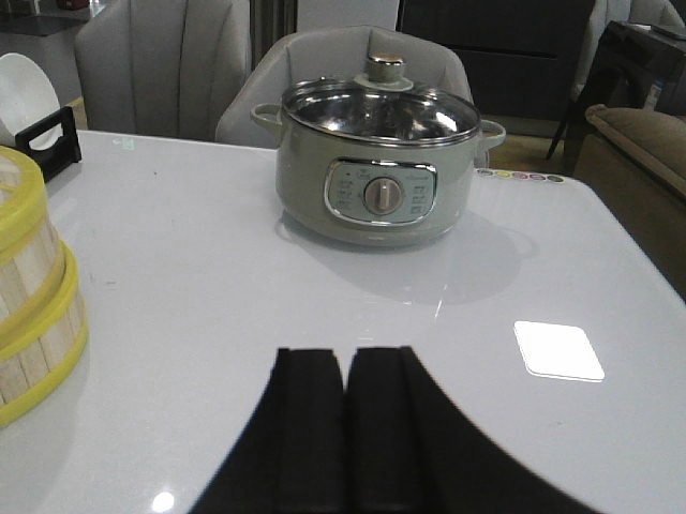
Operator: For this image, determine the depth of the point at <169, 496>.
Robot: ~34.5 centimetres
Operator: Along the viewing direction, how far away is the point at <558, 180>?
Robot: ~85.5 centimetres
Operator: At what distance from the camera does the point at <351, 202> appear?
Robot: ~56.1 centimetres
Operator: The point at <408, 352> or the point at <26, 60>: which one is nearer the camera?
Robot: the point at <408, 352>
